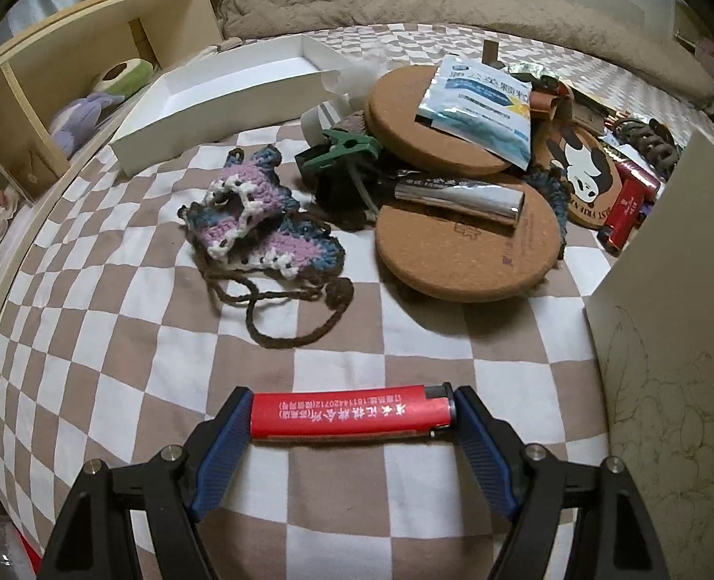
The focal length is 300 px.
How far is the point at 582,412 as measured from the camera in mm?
104

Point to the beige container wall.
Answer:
(674, 368)

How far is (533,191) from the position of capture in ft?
0.470

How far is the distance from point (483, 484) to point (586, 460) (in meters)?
0.069

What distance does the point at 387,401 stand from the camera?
105mm

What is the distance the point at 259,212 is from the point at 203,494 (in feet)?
0.425

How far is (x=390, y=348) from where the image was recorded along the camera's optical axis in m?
0.131

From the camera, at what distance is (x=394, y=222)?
0.513 feet

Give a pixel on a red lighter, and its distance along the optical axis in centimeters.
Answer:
(351, 414), 10.3 centimeters

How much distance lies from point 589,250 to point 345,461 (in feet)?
0.650

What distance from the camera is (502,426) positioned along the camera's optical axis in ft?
0.263

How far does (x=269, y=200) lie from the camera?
155mm

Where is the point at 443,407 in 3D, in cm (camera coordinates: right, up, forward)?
(3.2, -4.3, 10.2)

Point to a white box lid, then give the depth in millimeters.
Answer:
(225, 101), 230 millimeters

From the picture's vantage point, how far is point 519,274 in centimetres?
11.8

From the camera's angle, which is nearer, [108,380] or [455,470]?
[455,470]

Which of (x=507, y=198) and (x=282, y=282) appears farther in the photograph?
(x=282, y=282)

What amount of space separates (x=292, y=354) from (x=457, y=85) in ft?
0.603

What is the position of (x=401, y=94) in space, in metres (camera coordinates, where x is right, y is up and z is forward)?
(0.027, 0.119, 0.155)

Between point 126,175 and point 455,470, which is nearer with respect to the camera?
point 455,470

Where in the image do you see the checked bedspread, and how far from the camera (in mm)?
(107, 318), 145 mm
